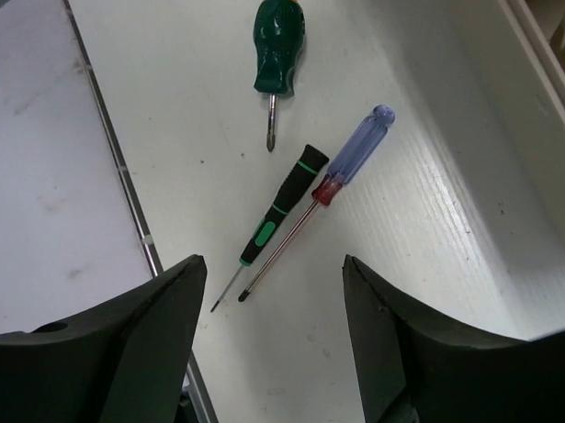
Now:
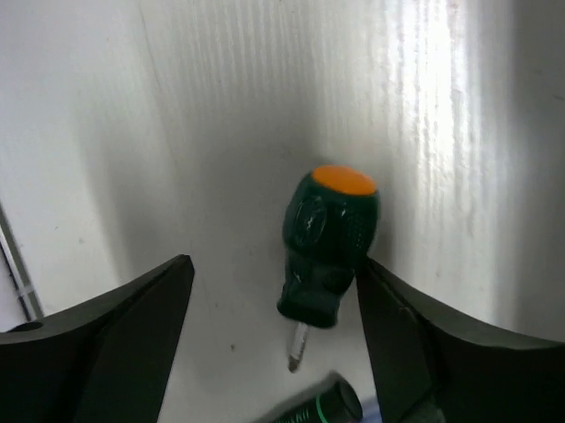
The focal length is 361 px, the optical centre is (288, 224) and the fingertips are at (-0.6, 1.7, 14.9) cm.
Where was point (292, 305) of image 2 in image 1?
[262, 81]
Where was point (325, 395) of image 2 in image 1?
[303, 155]
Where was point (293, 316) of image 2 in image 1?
[264, 90]
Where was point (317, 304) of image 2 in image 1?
[277, 76]
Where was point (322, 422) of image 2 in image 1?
[307, 171]
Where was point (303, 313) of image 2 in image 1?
[270, 85]
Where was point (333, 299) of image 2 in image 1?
[286, 69]
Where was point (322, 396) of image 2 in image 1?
[301, 158]
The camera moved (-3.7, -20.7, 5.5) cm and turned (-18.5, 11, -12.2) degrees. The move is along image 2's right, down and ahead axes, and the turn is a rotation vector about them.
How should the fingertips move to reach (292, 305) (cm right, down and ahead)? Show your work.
Same point in image 1: (262, 81)
Lens distortion: small
Corrected for the turn = (262, 81) rotated by (18.5, -11, 12.2) degrees = (230, -98)
Parallax in y = -98 − 305 = -403 px
Pixels from centre = -98 − 224 = -322 px
Depth = (focal length × move down − pixels from centre × move ahead) / parallax = (361 × (-20.7) − (-322) × 5.5) / (-403) = (-7472.7 − (-1771)) / (-403) = -5701.7 / (-403) = 14.1 cm
Right of the camera = (x − centre x) × depth / focal length = (292 − 288) × 14.1 / 361 = 0.2 cm
Down from the camera = (y − centre y) × depth / focal length = (305 − 224) × 14.1 / 361 = 3.2 cm
Offset = (right, down, depth) − fingertips = (0.2, 3.2, 14.1) − (-0.6, 1.7, 14.9) = (0.8, 1.5, -0.8) cm
If I closed now, would that point be between the fingertips? yes
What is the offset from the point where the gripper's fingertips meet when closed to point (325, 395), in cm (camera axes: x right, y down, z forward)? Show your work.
Same point in image 1: (303, 155)
Lens distortion: small
Corrected for the turn = (303, 155) rotated by (18.5, -11, 12.2) degrees = (261, 19)
Parallax in y = 19 − 395 = -376 px
Pixels from centre = 19 − 224 = -205 px
Depth = (focal length × move down − pixels from centre × move ahead) / parallax = (361 × (-20.7) − (-205) × 5.5) / (-376) = (-7472.7 − (-1127.5)) / (-376) = -6345.2 / (-376) = 16.9 cm
Right of the camera = (x − centre x) × depth / focal length = (325 − 288) × 16.9 / 361 = 1.7 cm
Down from the camera = (y − centre y) × depth / focal length = (395 − 224) × 16.9 / 361 = 8.0 cm
Offset = (right, down, depth) − fingertips = (1.7, 8.0, 16.9) − (-0.6, 1.7, 14.9) = (2.3, 6.3, 2.0) cm
If I closed now, would that point be between the fingertips? no
